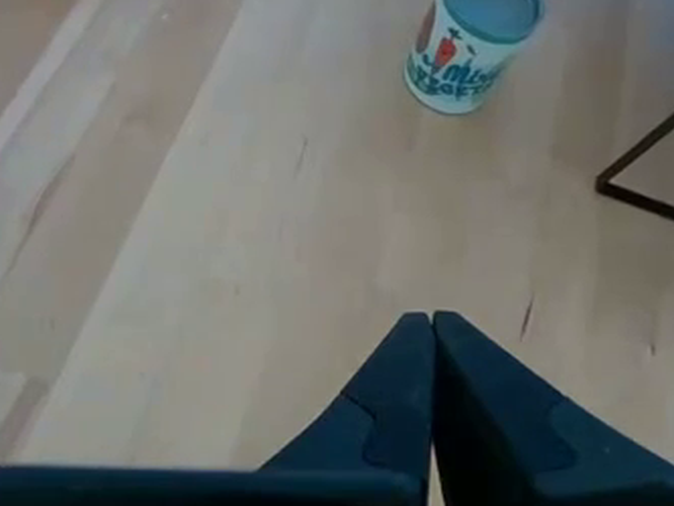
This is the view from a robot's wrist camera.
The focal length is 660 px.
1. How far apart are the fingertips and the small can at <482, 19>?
319 mm.
